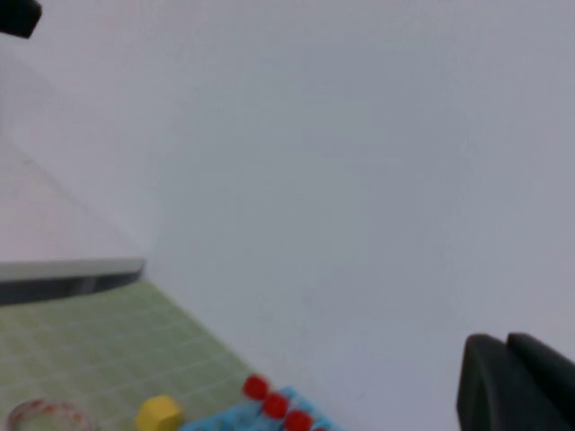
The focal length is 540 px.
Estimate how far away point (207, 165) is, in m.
0.872
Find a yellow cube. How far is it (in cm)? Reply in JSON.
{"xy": [160, 413], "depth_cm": 65.0}
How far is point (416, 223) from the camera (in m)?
0.652
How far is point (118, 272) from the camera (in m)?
0.974
